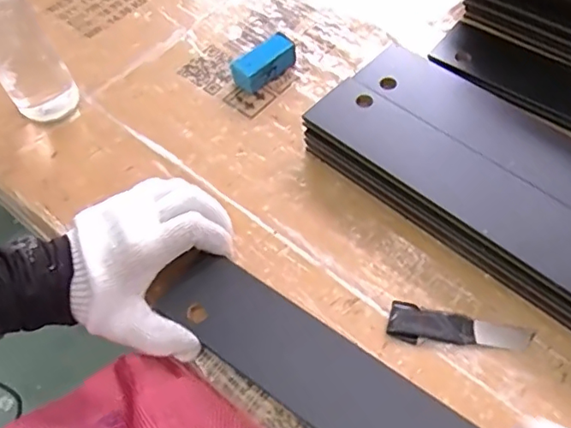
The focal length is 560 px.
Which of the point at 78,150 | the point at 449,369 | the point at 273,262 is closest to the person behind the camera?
the point at 449,369

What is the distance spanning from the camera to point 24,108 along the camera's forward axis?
518 millimetres

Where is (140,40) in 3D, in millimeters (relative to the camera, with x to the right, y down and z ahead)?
(-147, -177, 573)

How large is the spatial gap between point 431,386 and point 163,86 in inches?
14.14

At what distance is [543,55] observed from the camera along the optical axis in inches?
22.32

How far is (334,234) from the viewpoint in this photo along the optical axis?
1.465 feet

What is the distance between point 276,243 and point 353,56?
0.215 metres

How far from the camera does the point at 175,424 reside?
485 mm

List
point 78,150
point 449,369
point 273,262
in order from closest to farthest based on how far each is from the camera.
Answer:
point 449,369
point 273,262
point 78,150

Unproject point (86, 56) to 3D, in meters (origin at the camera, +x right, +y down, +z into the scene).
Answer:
(-0.204, -0.161, 0.579)

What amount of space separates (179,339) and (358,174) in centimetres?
19.7

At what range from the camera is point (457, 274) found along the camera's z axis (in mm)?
419

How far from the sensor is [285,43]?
20.67 inches

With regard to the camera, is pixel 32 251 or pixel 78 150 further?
pixel 78 150

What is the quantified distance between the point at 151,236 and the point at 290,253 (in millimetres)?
109

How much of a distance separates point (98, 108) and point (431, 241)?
1.062ft

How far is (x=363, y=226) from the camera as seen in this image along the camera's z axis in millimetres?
449

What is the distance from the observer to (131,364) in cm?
55.9

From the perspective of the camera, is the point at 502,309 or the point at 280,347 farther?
the point at 280,347

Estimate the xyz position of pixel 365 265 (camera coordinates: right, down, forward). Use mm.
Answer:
(62, 40, 431)

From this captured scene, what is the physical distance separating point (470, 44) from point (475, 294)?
271 mm

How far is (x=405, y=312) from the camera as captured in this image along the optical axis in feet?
1.323

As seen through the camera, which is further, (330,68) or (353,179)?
(330,68)
